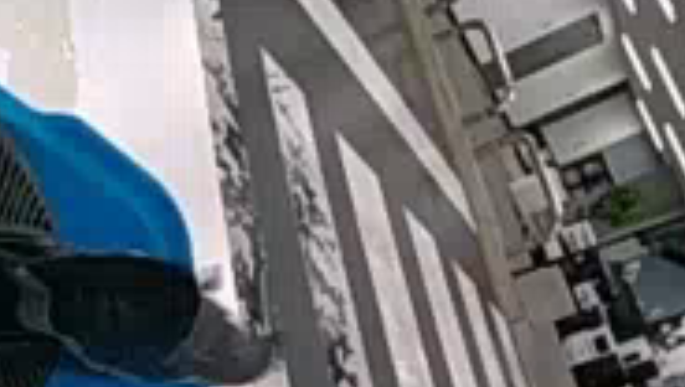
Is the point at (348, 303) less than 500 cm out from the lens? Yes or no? yes
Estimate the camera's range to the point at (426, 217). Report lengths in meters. 5.376 m
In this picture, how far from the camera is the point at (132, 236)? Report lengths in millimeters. 348 mm
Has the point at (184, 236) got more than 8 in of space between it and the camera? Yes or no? yes
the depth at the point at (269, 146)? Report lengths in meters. 3.089 m
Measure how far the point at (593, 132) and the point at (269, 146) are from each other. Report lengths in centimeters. 601.3 cm
